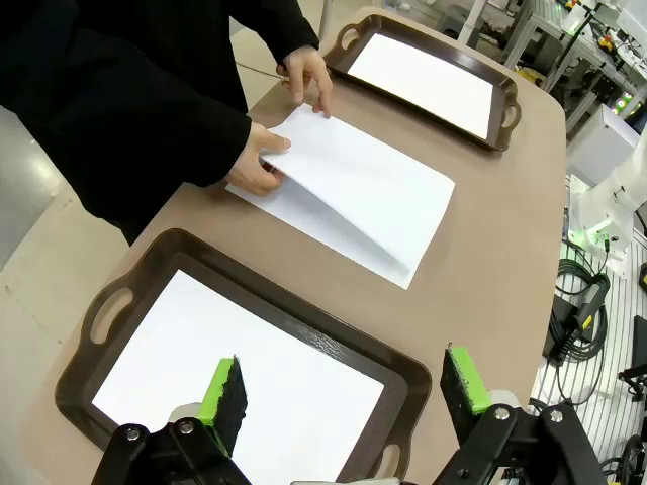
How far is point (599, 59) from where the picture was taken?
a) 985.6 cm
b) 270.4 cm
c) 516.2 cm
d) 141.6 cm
d
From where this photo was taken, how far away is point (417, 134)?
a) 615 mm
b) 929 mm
a
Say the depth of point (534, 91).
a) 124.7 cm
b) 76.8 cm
b
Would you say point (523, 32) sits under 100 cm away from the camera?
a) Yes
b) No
b
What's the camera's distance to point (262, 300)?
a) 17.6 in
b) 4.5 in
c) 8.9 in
a
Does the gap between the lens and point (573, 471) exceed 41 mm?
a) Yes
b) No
a
